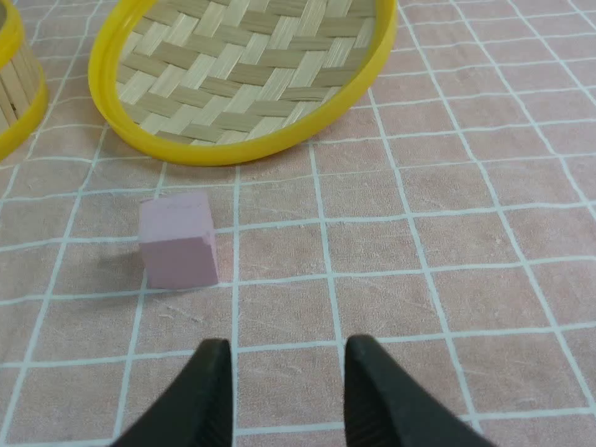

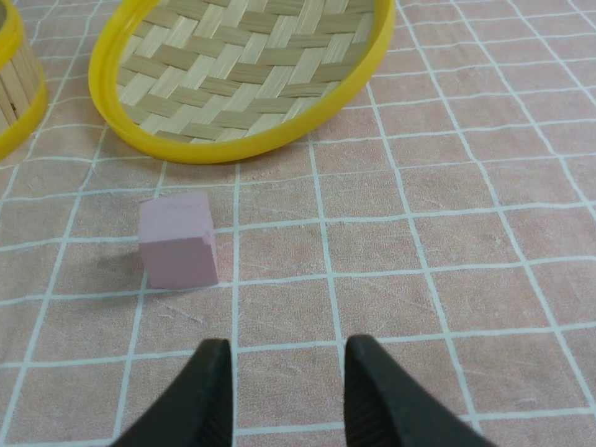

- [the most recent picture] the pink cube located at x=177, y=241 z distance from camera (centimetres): 26.6
